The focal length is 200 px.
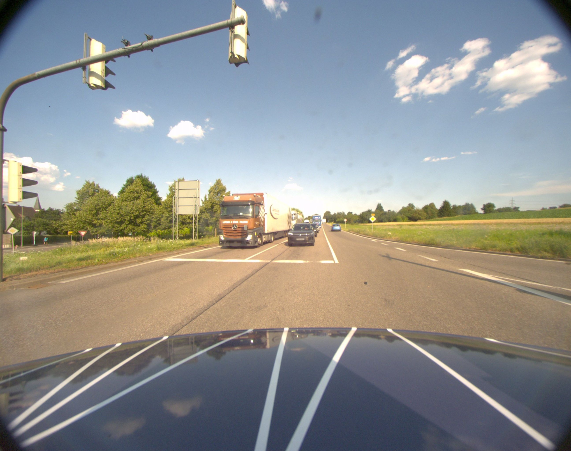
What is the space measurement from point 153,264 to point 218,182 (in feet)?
86.5

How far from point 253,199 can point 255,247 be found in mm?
3097

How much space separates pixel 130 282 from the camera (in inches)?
242

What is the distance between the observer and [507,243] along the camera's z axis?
1150 cm

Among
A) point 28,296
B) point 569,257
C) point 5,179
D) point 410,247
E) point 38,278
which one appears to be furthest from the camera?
point 410,247

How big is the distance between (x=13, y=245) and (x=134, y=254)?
5368 cm

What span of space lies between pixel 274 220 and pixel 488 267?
544 inches

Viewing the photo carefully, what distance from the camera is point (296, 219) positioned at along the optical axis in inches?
1237

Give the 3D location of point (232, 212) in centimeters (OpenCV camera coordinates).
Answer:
(-386, -108, 1415)

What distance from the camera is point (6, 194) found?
546cm

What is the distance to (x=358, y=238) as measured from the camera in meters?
20.5

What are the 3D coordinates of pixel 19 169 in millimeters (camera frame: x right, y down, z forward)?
(-7485, -1616, 5613)

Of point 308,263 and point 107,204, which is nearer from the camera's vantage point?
point 308,263

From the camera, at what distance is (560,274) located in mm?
6099

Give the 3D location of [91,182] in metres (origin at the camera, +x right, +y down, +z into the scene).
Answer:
(-32.76, -7.61, 33.76)

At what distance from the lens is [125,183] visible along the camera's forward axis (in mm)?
41578

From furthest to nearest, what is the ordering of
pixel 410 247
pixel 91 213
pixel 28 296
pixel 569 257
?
pixel 91 213 > pixel 410 247 > pixel 569 257 > pixel 28 296

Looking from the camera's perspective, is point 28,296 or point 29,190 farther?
point 29,190

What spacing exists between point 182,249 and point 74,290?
281 inches

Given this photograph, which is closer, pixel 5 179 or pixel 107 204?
pixel 5 179

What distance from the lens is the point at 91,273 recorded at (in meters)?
6.97

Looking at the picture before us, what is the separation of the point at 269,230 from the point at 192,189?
7.32m

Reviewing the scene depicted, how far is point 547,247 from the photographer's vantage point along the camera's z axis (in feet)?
27.4
